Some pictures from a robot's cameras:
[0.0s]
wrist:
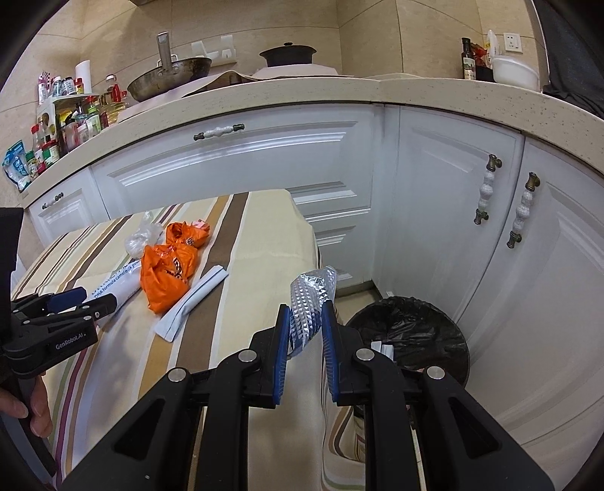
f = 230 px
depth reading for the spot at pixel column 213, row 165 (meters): 0.494
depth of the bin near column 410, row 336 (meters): 0.447
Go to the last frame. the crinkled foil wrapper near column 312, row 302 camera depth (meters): 0.131
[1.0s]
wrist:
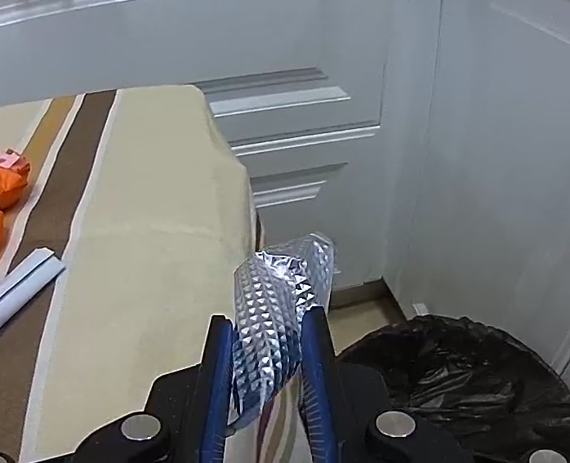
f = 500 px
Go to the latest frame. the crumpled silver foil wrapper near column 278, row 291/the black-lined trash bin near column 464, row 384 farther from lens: black-lined trash bin
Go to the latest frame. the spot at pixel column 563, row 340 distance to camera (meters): 0.436
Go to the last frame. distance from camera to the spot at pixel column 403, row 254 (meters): 0.794
